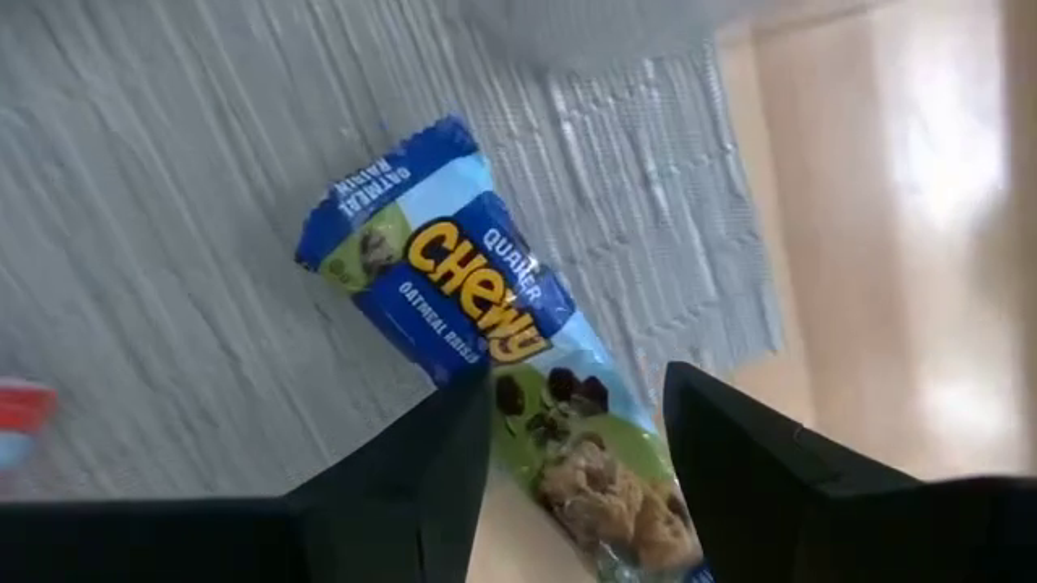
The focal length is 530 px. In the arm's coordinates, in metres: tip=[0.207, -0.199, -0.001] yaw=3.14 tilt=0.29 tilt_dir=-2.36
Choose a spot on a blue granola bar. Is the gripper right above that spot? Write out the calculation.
Blue granola bar: pixel (516, 360)
Where the gripper would land: (575, 383)
Gap right in the image ≈ -0.013 m
Gap up in the image ≈ 0.007 m
Image right, in the arm's axes = (cos(yaw), sin(yaw)) = (cos(3.14), sin(3.14)) = (-1.000, 0.002)
Image up, in the arm's axes = (-sin(yaw), cos(yaw)) = (-0.002, -1.000)
Move = gap right · image right + gap up · image up = -0.013 · (-1.000, 0.002) + 0.007 · (-0.002, -1.000) = (0.013, -0.007) m
New position = tip + move = (0.207, -0.199) + (0.013, -0.007) = (0.220, -0.206) m
Length of the move = √(0.013² + (-0.007)²) = 0.015 m
Lined up (within 0.02 m)? 0.015 < 0.02, so yes
